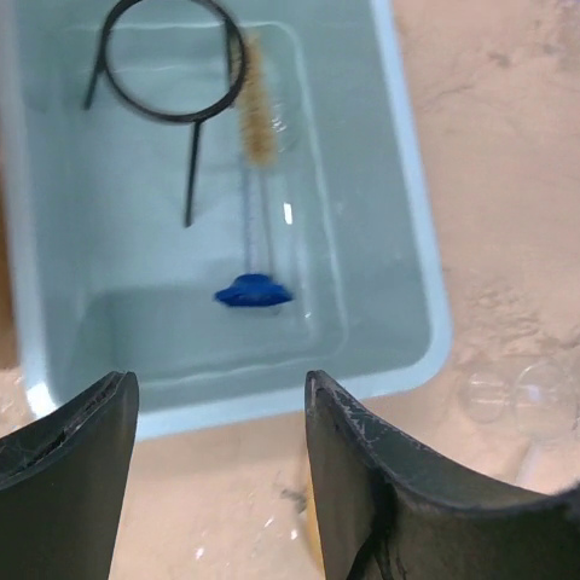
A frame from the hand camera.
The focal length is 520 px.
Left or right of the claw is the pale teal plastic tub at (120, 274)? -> Left
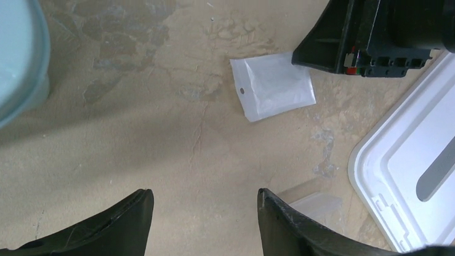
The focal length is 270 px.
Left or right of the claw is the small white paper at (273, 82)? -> Right
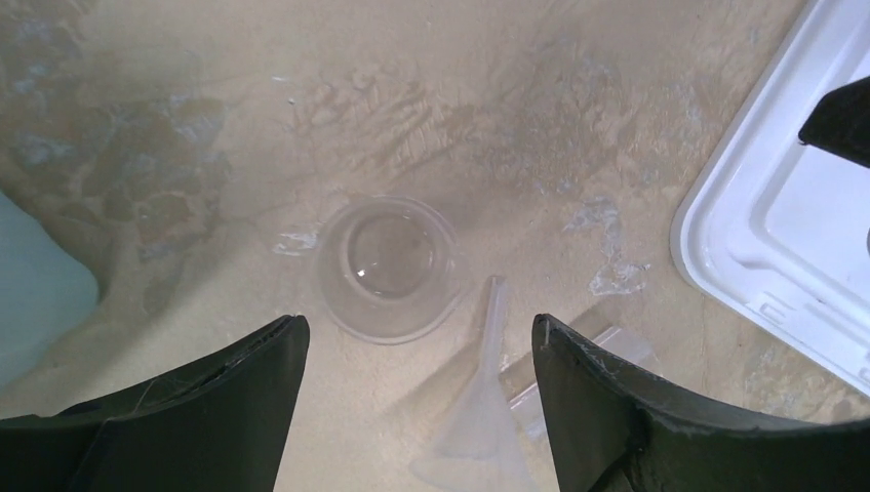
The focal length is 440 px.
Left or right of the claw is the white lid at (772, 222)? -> Right
